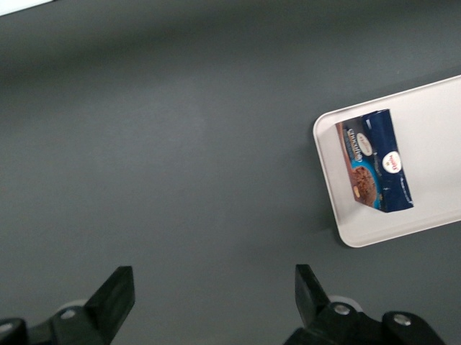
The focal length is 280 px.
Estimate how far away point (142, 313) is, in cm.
47.8
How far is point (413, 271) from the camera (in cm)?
47.0
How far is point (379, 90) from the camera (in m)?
0.457
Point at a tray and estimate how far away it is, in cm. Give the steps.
Position in the image: (439, 185)
Opposite edges: (384, 97), (420, 230)
Size in pixels = sqrt((420 - 384)**2 + (230 - 97)**2) = 138 px
Physical size ~ 22.8 cm
Depth = focal length * physical size / size in pixels = 280 * 22.8 / 138 = 46.3 cm
